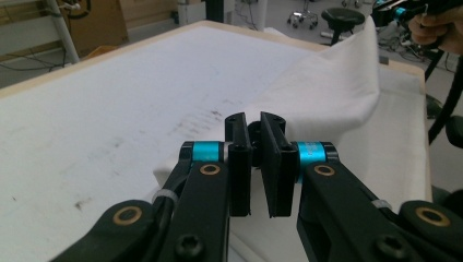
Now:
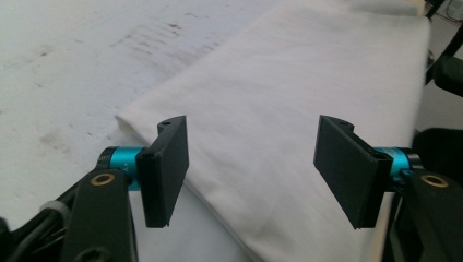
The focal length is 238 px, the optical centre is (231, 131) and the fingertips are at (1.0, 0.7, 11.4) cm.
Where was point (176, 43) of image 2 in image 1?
[218, 127]
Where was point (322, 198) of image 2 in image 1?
out of view
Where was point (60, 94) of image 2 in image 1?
[134, 181]
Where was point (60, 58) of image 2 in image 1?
[130, 148]
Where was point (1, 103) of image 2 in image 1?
[90, 191]
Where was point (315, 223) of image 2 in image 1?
out of view
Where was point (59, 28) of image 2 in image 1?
[126, 121]
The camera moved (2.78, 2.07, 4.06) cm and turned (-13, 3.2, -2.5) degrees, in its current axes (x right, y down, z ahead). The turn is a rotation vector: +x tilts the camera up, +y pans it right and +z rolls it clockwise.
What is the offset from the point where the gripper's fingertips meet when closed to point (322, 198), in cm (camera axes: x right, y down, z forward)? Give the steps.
Same point in image 1: out of view, so can't triangulate
Estimated depth ≈ 15.7 cm
Right of the camera = (x - centre x) · depth / focal length = (322 - 231) · 15.7 / 238 = 6.0 cm
Down from the camera = (y - centre y) · depth / focal length = (198 - 131) · 15.7 / 238 = 4.4 cm
From the fingertips = (right, down, depth) - fingertips = (6.0, 4.4, 15.7) - (1.0, 0.7, 11.4) = (5.0, 3.7, 4.3) cm
Is that point where the fingertips would close? no
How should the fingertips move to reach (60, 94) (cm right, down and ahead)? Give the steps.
Same point in image 1: (134, 181)
Lens distortion: small
With the camera's turn undone = (134, 181) rotated by (13, -3.2, 2.5) degrees = (119, 122)
Parallax in x = 119 - 60 = 59 px
Pixels from centre = 119 - 231 = -112 px
Depth = (focal length · move right - pixels from centre · move ahead) / parallax = (238 · 2.78 - (-112) · 4.06) / 59 = (661.64 - (-454.72)) / 59 = 1116.36 / 59 = 18.9 cm
Right of the camera ≈ -13.7 cm
Down from the camera ≈ -3.0 cm
From the fingertips = (right, down, depth) - fingertips = (-13.7, -3.0, 18.9) - (1.0, 0.7, 11.4) = (-14.7, -3.7, 7.5) cm
Is that point where the fingertips would close? no
